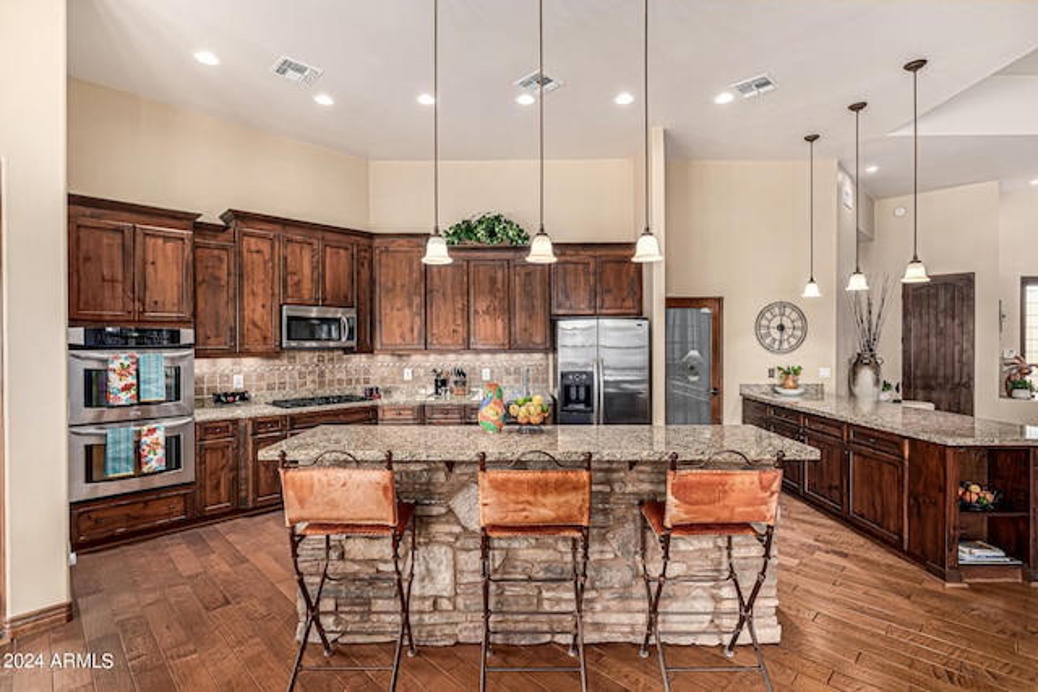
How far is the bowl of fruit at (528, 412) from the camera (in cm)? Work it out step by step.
Edges: (506, 409), (550, 409)
Actual size ≈ 23.8 cm
Size in pixels = 550 − 506 = 44 px
Focal length ≈ 480 px
Distance from the camera = focal length × actual size / size in pixels = 480 × 23.8 / 44 = 259.6 cm
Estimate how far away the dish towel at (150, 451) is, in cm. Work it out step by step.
Edges: (152, 424), (152, 473)
Actual size ≈ 37.0 cm
Size in pixels = 473 − 424 = 49 px
Distance from the camera = focal length × actual size / size in pixels = 480 × 37.0 / 49 = 362.4 cm
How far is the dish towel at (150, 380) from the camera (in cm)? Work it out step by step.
Edges: (151, 352), (153, 402)
Actual size ≈ 37.7 cm
Size in pixels = √((153 − 151)² + (402 − 352)²) = 50 px
Distance from the camera = focal length × actual size / size in pixels = 480 × 37.7 / 50 = 361.9 cm
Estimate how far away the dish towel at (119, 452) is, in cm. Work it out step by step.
Edges: (118, 427), (119, 477)
Actual size ≈ 36.1 cm
Size in pixels = √((119 − 118)² + (477 − 427)²) = 50 px
Distance from the camera = focal length × actual size / size in pixels = 480 × 36.1 / 50 = 346.6 cm
